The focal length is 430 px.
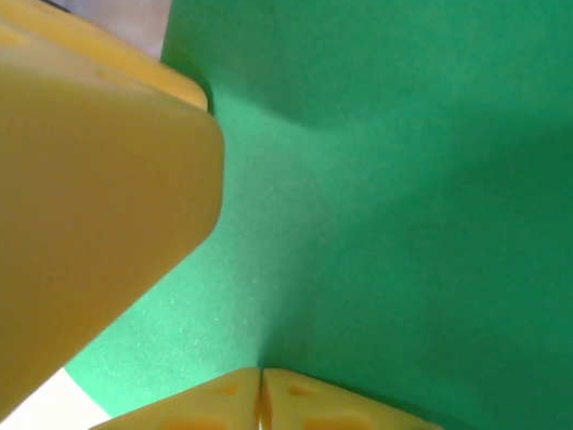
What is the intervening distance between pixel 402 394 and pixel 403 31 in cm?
6.2

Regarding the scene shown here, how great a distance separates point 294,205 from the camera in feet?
0.261

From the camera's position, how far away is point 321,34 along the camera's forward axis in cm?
6.9

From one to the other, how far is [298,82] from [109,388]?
10.8cm

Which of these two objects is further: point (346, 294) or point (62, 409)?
point (62, 409)

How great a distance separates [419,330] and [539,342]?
0.018 metres

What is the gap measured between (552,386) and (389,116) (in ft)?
0.159

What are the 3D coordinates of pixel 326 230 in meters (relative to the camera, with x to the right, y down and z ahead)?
(0.007, 0.003, 0.078)

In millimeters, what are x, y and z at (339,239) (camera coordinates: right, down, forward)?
(9, 5, 77)

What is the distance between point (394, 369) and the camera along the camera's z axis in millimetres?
78

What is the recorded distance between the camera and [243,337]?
94 millimetres

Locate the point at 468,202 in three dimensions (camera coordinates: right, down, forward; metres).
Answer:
(0.027, -0.002, 0.065)

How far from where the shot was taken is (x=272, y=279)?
0.283 ft

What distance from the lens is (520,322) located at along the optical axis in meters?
0.066

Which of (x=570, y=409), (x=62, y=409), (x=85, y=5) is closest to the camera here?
(x=570, y=409)

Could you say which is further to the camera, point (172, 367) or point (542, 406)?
point (172, 367)

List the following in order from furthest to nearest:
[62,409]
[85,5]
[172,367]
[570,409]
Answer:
1. [62,409]
2. [172,367]
3. [85,5]
4. [570,409]

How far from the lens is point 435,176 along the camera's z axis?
0.066 metres

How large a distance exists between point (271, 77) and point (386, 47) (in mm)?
20

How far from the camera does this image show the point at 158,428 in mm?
65

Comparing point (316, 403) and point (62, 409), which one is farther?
point (62, 409)

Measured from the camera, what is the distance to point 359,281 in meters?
0.077
